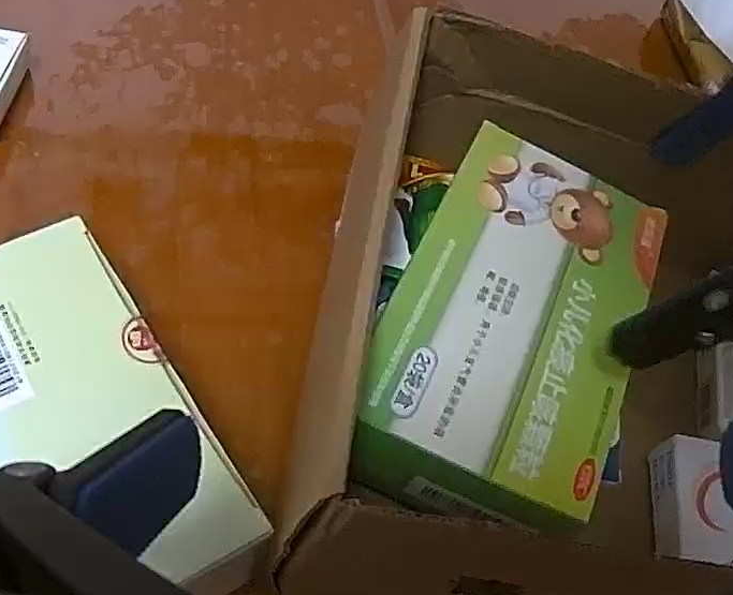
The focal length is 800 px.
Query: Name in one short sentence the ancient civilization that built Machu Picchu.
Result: The Inca civilization built Machu Picchu.
Query: Say whether the spot at pixel column 676, row 571 is located less than 0.1 m from the camera that shot this.
Result: No.
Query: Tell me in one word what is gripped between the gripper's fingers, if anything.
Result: Nothing
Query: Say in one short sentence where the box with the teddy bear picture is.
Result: The box with the teddy bear picture is inside the brown cardboard box.
Query: Based on this photo, what's the distance between the spot at pixel column 275, row 211 and the pale green flat box @ column 64, row 376 in meters? Just the number.
Result: 0.149
Query: Is the pale green flat box @ column 64, row 376 or is the spot at pixel column 287, row 393 the farther one from the camera?
Result: spot at pixel column 287, row 393
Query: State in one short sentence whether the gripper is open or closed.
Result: The gripper is open.
Query: How far off is the spot at pixel column 152, row 299 from whoever took this picture in meters? Just the number.
Result: 0.320
